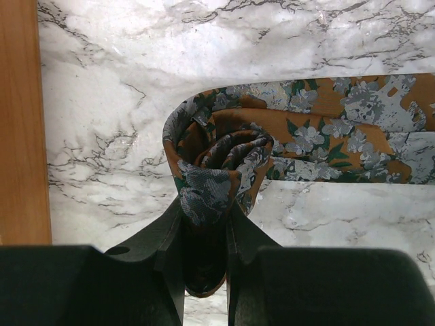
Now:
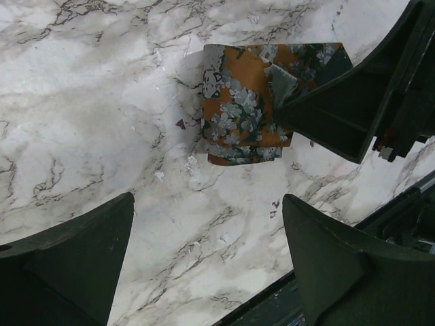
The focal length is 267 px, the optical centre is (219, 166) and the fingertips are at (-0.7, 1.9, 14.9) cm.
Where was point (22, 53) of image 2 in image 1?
[181, 33]
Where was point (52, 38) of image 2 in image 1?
[215, 24]
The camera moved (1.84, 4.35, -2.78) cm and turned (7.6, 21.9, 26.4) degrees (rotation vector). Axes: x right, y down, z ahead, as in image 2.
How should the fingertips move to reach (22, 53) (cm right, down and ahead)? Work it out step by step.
Match in image 1: (181, 33)
Lens distortion: small
Without the rotation = (181, 33) rotated by (-7.6, -21.9, -26.4) degrees = (16, 113)
Parallax in y = 113 - 53 = 60 px
Pixels from centre = 113 - 166 = -53 px
Depth = (focal length × move down - pixels from centre × move ahead) / parallax = (267 × 4.35 - (-53) × (-2.78)) / 60 = (1161.45 - 147.34) / 60 = 1014.11 / 60 = 16.9 cm
Right of the camera ≈ -12.7 cm
Down from the camera ≈ -7.2 cm
From the fingertips = (right, down, depth) - fingertips = (-12.7, -7.2, 16.9) - (-0.7, 1.9, 14.9) = (-12.0, -9.1, 2.0) cm
Would closing now pinch that exact spot? no
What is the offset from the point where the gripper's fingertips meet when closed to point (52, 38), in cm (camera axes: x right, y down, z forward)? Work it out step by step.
Match in image 1: (215, 24)
Lens distortion: small
Without the rotation = (215, 24) rotated by (-7.6, -21.9, -26.4) degrees = (52, 93)
Parallax in y = 93 - 38 = 55 px
Pixels from centre = 93 - 166 = -73 px
Depth = (focal length × move down - pixels from centre × move ahead) / parallax = (267 × 4.35 - (-73) × (-2.78)) / 55 = (1161.45 - 202.94) / 55 = 958.51 / 55 = 17.4 cm
Right of the camera ≈ -11.0 cm
Down from the camera ≈ -8.5 cm
From the fingertips = (right, down, depth) - fingertips = (-11.0, -8.5, 17.4) - (-0.7, 1.9, 14.9) = (-10.3, -10.4, 2.5) cm
Would closing now pinch that exact spot? no
